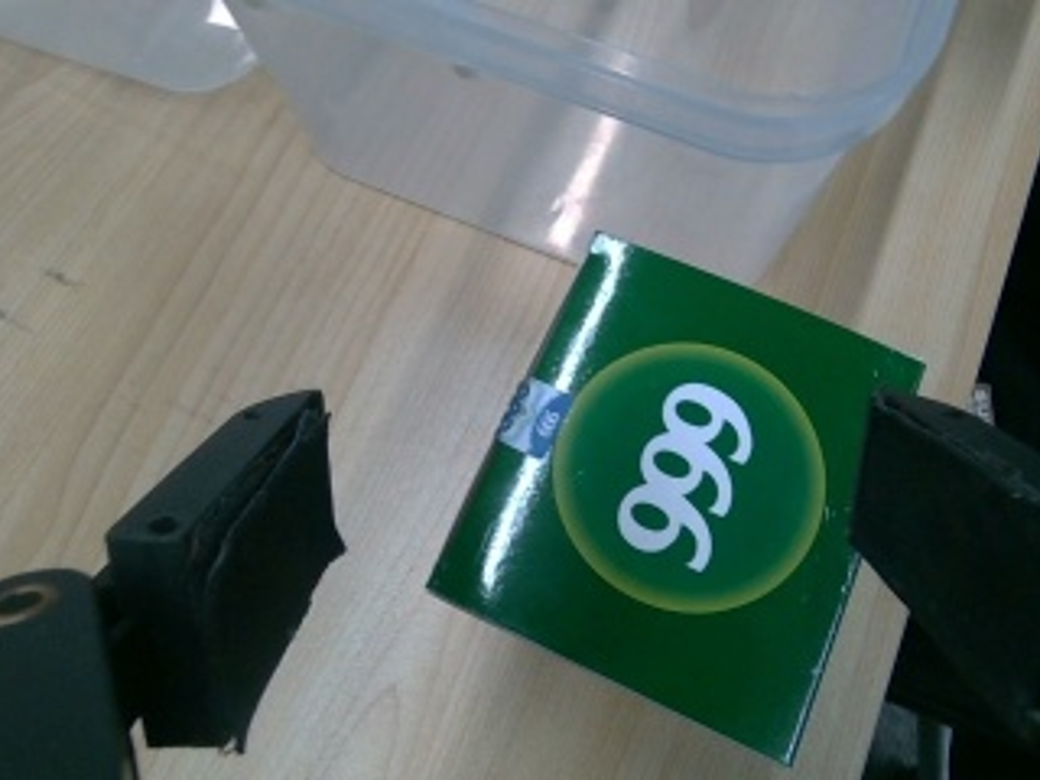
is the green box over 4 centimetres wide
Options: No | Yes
Yes
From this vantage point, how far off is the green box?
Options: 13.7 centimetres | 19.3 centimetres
13.7 centimetres
